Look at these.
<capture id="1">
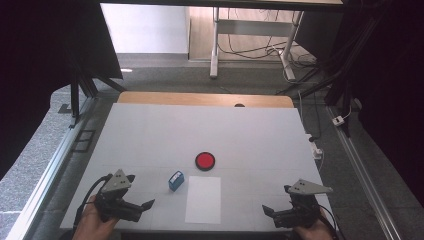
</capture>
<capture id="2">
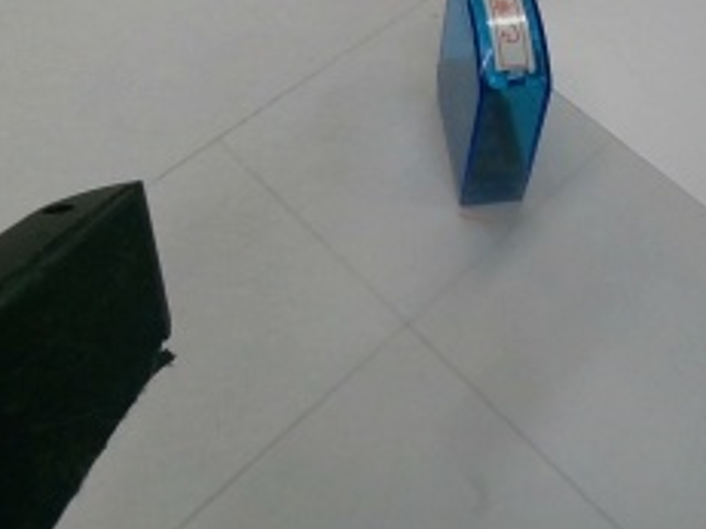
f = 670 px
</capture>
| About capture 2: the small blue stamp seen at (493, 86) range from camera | 6.6 in |
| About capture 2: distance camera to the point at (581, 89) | 9.0 in |
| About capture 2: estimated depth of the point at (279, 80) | 9.4 in |
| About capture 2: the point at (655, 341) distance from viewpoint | 7.2 in |
